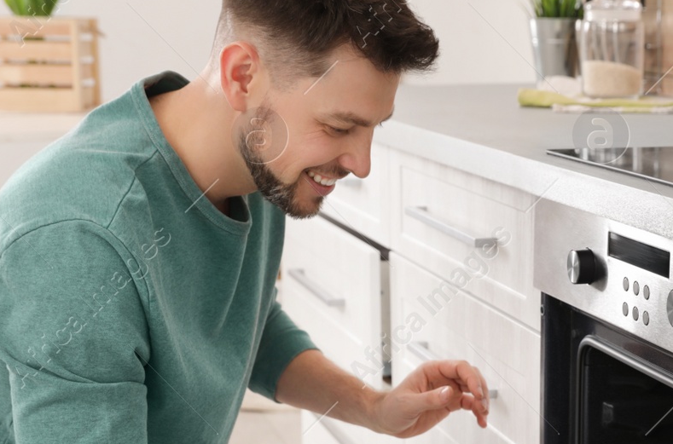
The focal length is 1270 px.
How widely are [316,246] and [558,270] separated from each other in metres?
1.04

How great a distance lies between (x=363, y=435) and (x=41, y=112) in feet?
4.67

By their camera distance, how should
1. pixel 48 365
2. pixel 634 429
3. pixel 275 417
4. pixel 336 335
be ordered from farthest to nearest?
pixel 275 417 > pixel 336 335 > pixel 634 429 > pixel 48 365

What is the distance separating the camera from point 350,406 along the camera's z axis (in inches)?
60.7

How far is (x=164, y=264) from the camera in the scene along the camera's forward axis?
1.24 m

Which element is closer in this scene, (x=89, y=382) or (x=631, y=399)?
(x=89, y=382)

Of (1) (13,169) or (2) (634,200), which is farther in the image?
(1) (13,169)

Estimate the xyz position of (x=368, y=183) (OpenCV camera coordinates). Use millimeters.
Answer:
(54, -63, 2116)

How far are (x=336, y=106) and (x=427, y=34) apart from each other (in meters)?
0.12

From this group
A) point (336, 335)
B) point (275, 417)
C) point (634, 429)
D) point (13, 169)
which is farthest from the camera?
point (13, 169)

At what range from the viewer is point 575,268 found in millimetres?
1346

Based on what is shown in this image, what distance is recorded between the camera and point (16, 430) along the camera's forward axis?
1106 mm

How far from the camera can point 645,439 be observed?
1.44 m

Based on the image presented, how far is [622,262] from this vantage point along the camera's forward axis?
1289mm

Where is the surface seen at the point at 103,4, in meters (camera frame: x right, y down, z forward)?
(-0.75, -0.70, 4.27)

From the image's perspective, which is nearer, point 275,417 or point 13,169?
point 275,417

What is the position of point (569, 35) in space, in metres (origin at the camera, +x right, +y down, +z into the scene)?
(0.47, -0.38, 2.57)

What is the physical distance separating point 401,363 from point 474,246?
1.37 ft

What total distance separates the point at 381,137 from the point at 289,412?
1.74 m

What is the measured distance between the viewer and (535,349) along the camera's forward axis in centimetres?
151

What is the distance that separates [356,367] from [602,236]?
93 cm

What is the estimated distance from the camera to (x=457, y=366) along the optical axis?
1471 mm

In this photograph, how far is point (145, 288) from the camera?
115 cm
